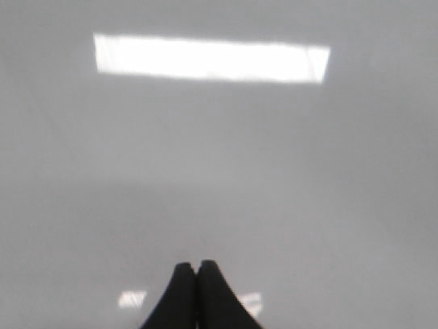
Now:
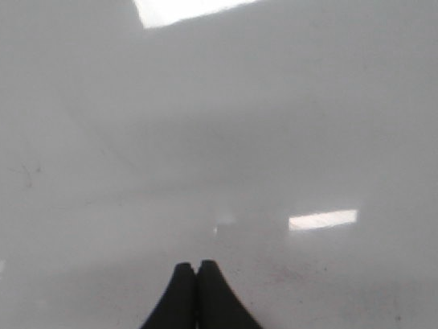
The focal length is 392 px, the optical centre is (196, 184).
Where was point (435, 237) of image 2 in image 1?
[353, 285]
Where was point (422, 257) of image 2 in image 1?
[338, 302]
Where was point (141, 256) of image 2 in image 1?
[49, 246]
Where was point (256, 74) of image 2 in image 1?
[217, 91]
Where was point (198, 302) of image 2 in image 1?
on the gripper
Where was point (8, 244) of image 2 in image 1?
out of view
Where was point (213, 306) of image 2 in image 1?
on the gripper
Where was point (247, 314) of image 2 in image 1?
on the gripper
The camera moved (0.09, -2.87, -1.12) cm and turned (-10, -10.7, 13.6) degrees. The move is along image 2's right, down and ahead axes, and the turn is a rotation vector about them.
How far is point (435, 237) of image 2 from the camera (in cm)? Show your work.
Same point in image 1: (353, 285)
Lens distortion: small
Without the rotation = (353, 285) rotated by (10, 10.7, -13.6) degrees = (454, 170)
Disparity in y = 170 - 237 = -67 px
Pixels from centre = 170 - 184 = -14 px
Depth = (focal length × move down - pixels from centre × move ahead) / disparity = (392 × (-2.87) - (-14) × (-1.12)) / (-67) = (-1125.04 - 15.68) / (-67) = -1140.72 / (-67) = 17.0 cm
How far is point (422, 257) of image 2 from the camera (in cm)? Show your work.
Same point in image 1: (338, 302)
Lens distortion: small
Without the rotation = (338, 302) rotated by (10, 10.7, -13.6) degrees = (440, 191)
Disparity in y = 191 - 257 = -66 px
Pixels from centre = 191 - 184 = 7 px
Depth = (focal length × move down - pixels from centre × move ahead) / disparity = (392 × (-2.87) - 7 × (-1.12)) / (-66) = (-1125.04 - (-7.84)) / (-66) = -1117.2 / (-66) = 16.9 cm
